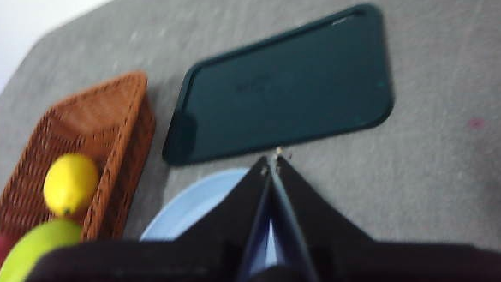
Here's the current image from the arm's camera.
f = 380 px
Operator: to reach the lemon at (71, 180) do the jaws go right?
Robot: nope
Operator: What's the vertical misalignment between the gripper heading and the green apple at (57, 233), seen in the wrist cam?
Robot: down 18.3cm
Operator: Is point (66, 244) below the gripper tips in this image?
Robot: yep
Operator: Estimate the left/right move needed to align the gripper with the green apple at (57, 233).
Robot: left 20.0cm
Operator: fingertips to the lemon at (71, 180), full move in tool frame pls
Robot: left 21.8cm, then down 17.1cm, then forward 25.5cm
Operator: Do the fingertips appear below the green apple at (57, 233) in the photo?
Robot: nope
